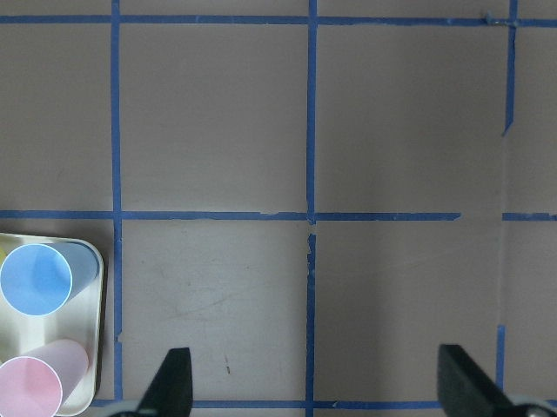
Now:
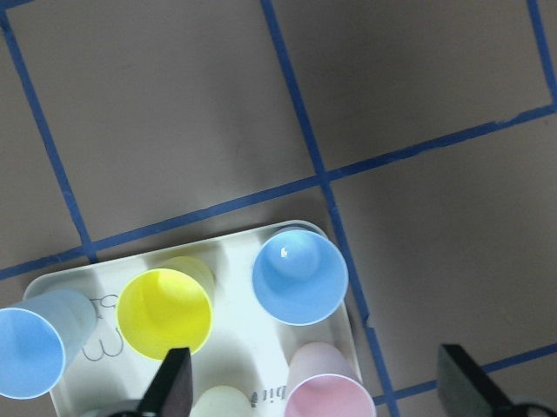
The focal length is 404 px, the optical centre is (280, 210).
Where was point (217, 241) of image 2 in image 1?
[20, 237]
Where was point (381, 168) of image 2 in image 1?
[164, 221]
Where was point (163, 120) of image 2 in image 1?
[10, 135]
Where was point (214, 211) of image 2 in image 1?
[27, 214]
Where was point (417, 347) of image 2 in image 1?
[154, 371]
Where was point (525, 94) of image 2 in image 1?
[287, 199]
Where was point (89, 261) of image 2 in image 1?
out of view
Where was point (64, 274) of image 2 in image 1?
out of view
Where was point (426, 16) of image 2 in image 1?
[227, 120]
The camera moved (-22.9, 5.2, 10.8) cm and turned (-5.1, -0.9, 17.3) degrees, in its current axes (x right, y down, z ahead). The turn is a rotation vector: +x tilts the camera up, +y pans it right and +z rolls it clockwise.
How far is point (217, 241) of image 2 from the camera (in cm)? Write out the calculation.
Same point in image 1: (20, 237)
Lens distortion: small
With the camera's turn undone = (20, 237) rotated by (5.1, 0.9, -17.3) degrees = (45, 275)
Parallax in x = 45 - 217 = -172 px
Pixels from centre = 45 - 280 = -235 px
Depth = (focal length * move right - pixels from centre * move ahead) / parallax = (404 * (-22.9) - (-235) * 10.8) / (-172) = (-9251.6 - (-2538)) / (-172) = -6713.6 / (-172) = 39.0 cm
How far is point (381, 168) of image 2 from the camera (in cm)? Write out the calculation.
Same point in image 1: (164, 221)
Lens distortion: small
With the camera's turn undone = (164, 221) rotated by (5.1, 0.9, -17.3) degrees = (174, 218)
Parallax in x = 174 - 381 = -207 px
Pixels from centre = 174 - 280 = -106 px
Depth = (focal length * move right - pixels from centre * move ahead) / parallax = (404 * (-22.9) - (-106) * 10.8) / (-207) = (-9251.6 - (-1144.8)) / (-207) = -8106.8 / (-207) = 39.2 cm
